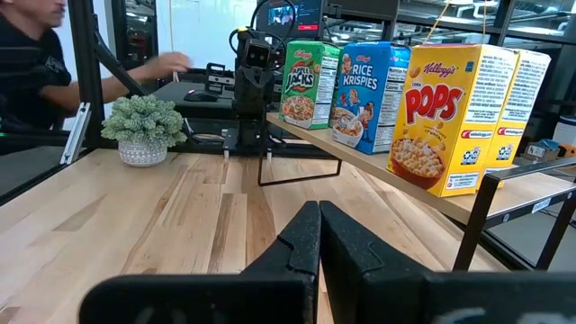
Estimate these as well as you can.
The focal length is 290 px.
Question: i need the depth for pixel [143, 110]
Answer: 57.5 cm

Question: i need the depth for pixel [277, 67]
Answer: 58.9 cm

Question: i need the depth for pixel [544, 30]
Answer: 250.4 cm

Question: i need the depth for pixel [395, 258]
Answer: 6.3 cm

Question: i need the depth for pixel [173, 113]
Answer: 61.2 cm

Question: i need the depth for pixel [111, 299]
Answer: 3.5 cm

